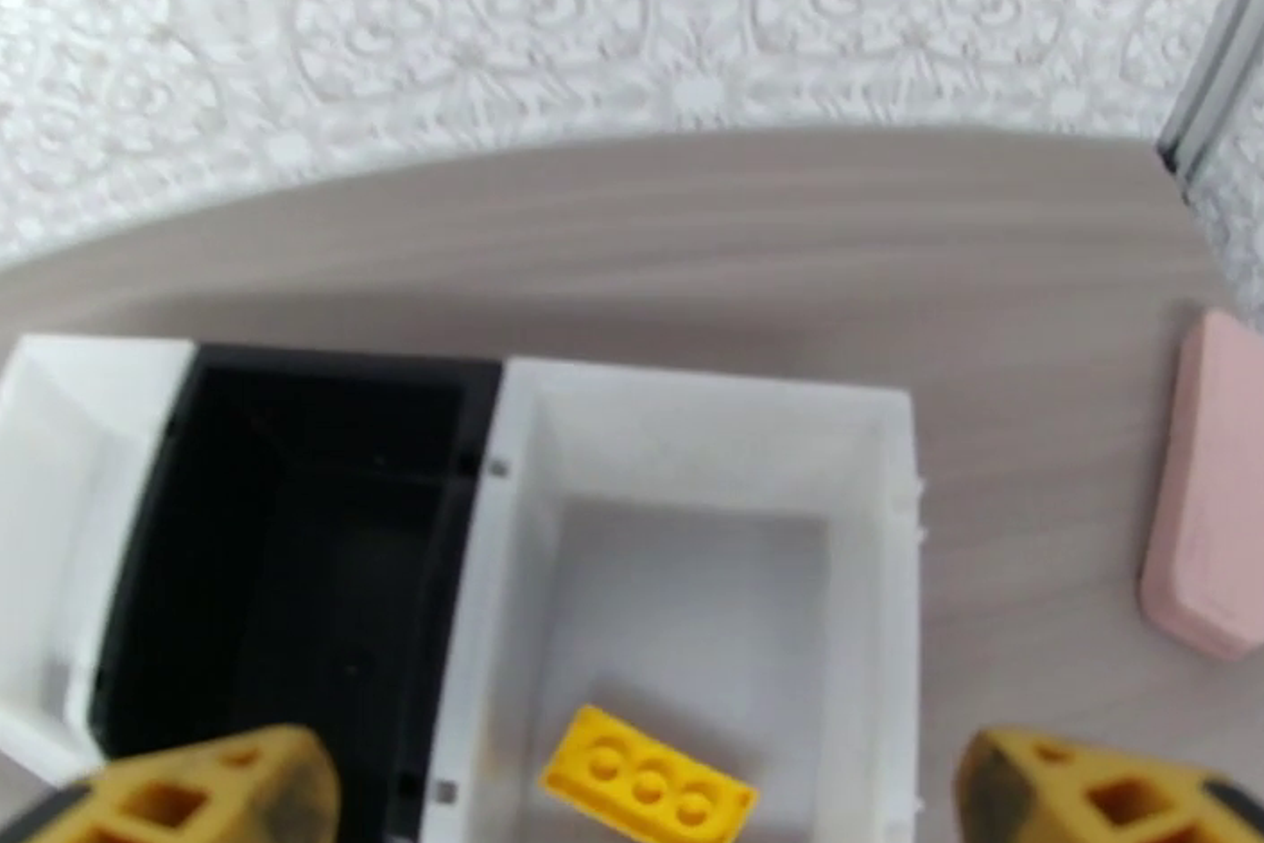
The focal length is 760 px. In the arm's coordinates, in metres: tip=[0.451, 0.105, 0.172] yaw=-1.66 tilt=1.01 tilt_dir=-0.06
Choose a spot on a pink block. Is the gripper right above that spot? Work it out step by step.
Pink block: pixel (1214, 564)
Where the gripper would land: (683, 804)
Gap right in the picture: about 0.218 m
Gap up in the picture: about 0.060 m
Picture right, in the arm's axes = (cos(yaw), sin(yaw)) = (cos(-1.66), sin(-1.66)) = (-0.089, -0.996)
Picture up, in the arm's axes = (-sin(yaw), cos(yaw)) = (0.996, -0.089)
Move = gap right * picture right + gap up * picture up = 0.218 * (-0.089, -0.996) + 0.060 * (0.996, -0.089) = (0.040, -0.222) m
New position = tip + move = (0.451, 0.105) + (0.040, -0.222) = (0.491, -0.117) m
Length of the move = sqrt(0.040^2 + (-0.222)^2) = 0.226 m
Lined up (within 0.02 m)? 0.226 >= 0.02, so no
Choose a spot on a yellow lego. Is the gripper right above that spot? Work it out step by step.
Yellow lego: pixel (626, 779)
Where the gripper would land: (683, 804)
Gap right in the picture: about -0.017 m
Gap up in the picture: about 0.009 m
Picture right, in the arm's axes = (cos(yaw), sin(yaw)) = (cos(-1.66), sin(-1.66)) = (-0.089, -0.996)
Picture up, in the arm's axes = (-sin(yaw), cos(yaw)) = (0.996, -0.089)
Move = gap right * picture right + gap up * picture up = -0.017 * (-0.089, -0.996) + 0.009 * (0.996, -0.089) = (0.010, 0.016) m
New position = tip + move = (0.451, 0.105) + (0.010, 0.016) = (0.461, 0.121) m
Length of the move = sqrt(0.010^2 + 0.016^2) = 0.019 m
Lined up (within 0.02 m)? 0.019 < 0.02, so yes
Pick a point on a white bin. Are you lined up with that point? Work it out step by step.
White bin: pixel (692, 553)
Where the gripper would land: (683, 804)
Gap right in the picture: about 0.005 m
Gap up in the picture: about 0.091 m
Picture right, in the arm's axes = (cos(yaw), sin(yaw)) = (cos(-1.66), sin(-1.66)) = (-0.089, -0.996)
Picture up, in the arm's axes = (-sin(yaw), cos(yaw)) = (0.996, -0.089)
Move = gap right * picture right + gap up * picture up = 0.005 * (-0.089, -0.996) + 0.091 * (0.996, -0.089) = (0.090, -0.013) m
New position = tip + move = (0.451, 0.105) + (0.090, -0.013) = (0.541, 0.092) m
Length of the move = sqrt(0.090^2 + (-0.013)^2) = 0.091 m
Lined up (within 0.02 m)? 0.091 >= 0.02, so no
